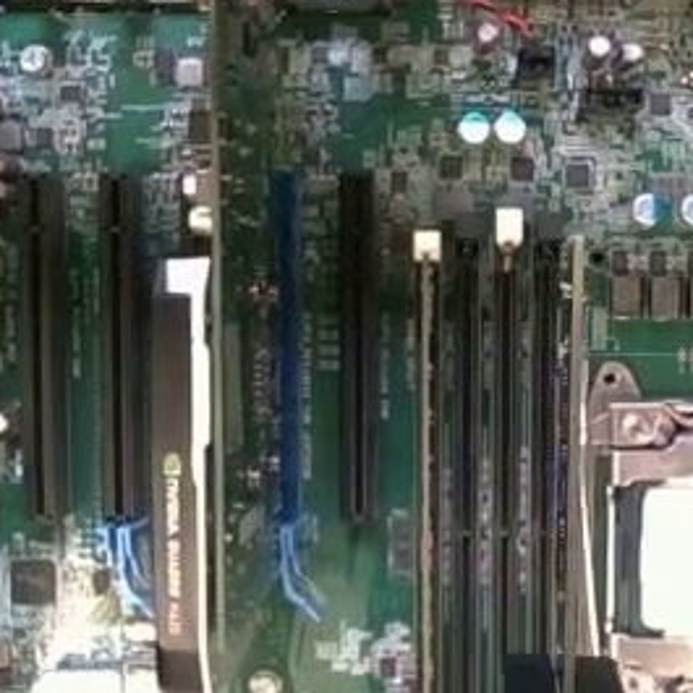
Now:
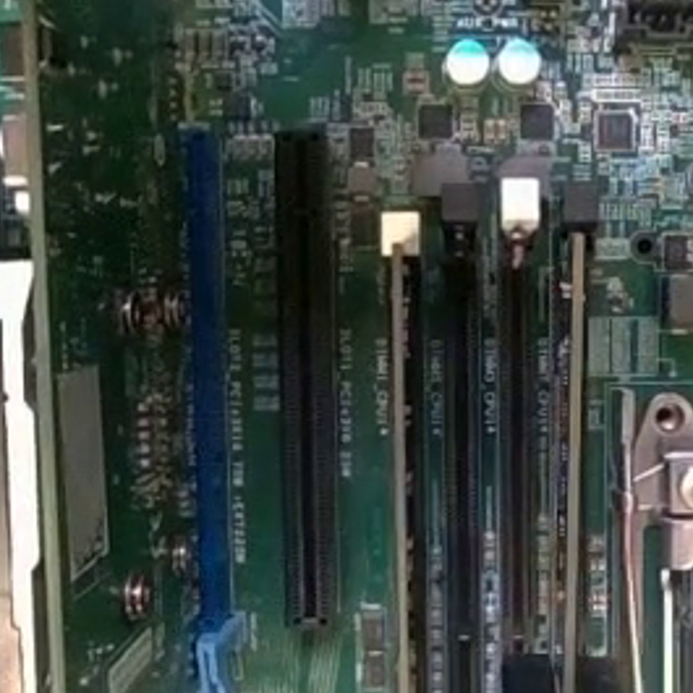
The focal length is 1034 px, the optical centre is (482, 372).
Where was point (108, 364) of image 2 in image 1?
[243, 326]
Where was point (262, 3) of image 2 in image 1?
[330, 83]
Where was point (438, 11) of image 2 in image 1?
[454, 90]
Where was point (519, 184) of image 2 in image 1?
[509, 212]
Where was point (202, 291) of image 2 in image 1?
[287, 284]
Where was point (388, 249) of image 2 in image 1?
[419, 257]
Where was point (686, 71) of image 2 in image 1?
[628, 135]
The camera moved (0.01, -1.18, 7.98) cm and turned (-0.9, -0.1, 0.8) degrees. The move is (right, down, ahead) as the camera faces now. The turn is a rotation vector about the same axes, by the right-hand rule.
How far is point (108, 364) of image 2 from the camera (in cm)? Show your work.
In image 1: (243, 326)
Lens distortion: small
Corrected for the turn = (243, 326) rotated by (0.9, 0.1, -0.8) degrees = (244, 313)
Shift in x = 244 - 108 = 136 px
Pixels from centre = 244 - 482 = -238 px
Depth = (focal length · move right - pixels from centre · move ahead) / shift = (1034 · 0.01 - (-238) · 7.98) / 136 = (10.34 - (-1899.24)) / 136 = 1909.58 / 136 = 14.0 cm
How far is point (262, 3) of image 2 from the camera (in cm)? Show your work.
In image 1: (330, 83)
Lens distortion: small
Corrected for the turn = (330, 83) rotated by (0.9, 0.1, -0.8) degrees = (327, 68)
Shift in x = 327 - 262 = 65 px
Pixels from centre = 327 - 482 = -155 px
Depth = (focal length · move right - pixels from centre · move ahead) / shift = (1034 · 0.01 - (-155) · 7.98) / 65 = (10.34 - (-1236.9)) / 65 = 1247.24 / 65 = 19.2 cm
